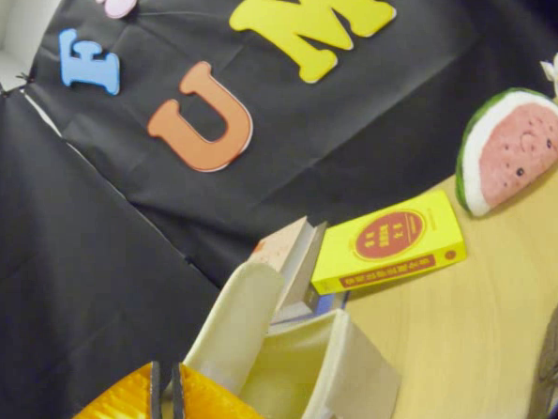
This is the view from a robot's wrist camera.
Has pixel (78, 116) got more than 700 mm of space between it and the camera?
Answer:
yes
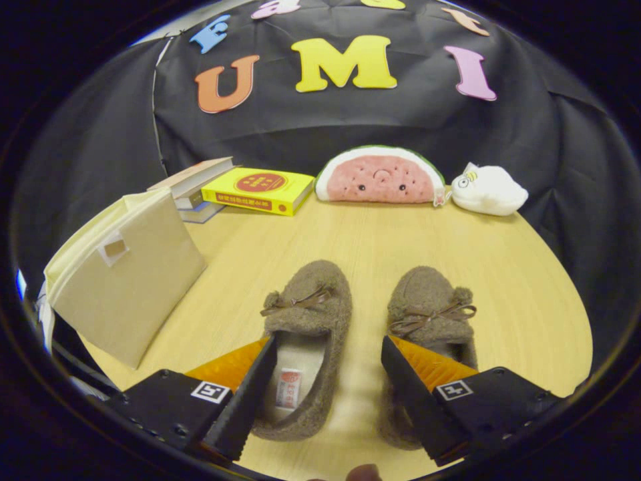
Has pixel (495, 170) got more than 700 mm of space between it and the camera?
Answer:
no
